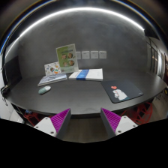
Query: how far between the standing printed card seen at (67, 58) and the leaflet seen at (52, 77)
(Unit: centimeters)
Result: 25.8
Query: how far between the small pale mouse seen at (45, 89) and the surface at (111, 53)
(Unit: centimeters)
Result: 79.8
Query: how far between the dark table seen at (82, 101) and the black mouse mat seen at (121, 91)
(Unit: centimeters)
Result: 26.2
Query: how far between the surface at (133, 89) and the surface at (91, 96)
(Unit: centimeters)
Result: 32.5
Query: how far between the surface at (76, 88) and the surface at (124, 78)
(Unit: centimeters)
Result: 46.9
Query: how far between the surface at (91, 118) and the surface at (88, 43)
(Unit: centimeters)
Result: 135.9
